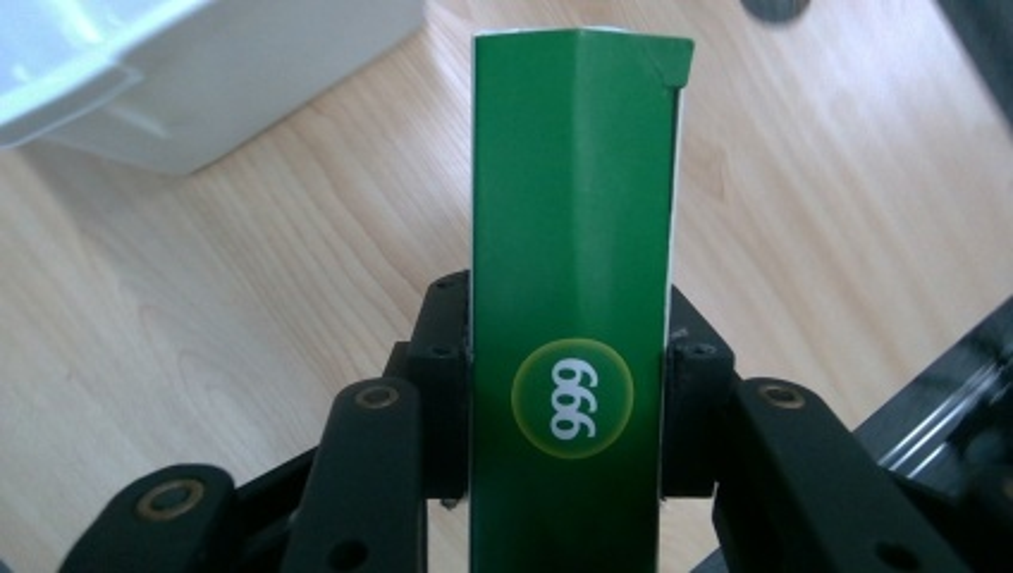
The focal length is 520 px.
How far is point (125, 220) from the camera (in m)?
0.255
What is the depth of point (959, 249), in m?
0.328
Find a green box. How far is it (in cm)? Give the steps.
Location: (579, 89)
Edge pixels: (472, 299), (665, 304)
Size in the image = sqrt((665 - 472)^2 + (304 - 299)^2) = 193 px
Actual size: about 2.9 cm
Distance from the camera = focal length * actual size / size in the image = 520 * 2.9 / 193 = 7.8 cm
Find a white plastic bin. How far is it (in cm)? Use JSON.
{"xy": [146, 82], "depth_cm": 15.8}
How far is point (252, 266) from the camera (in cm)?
26.5
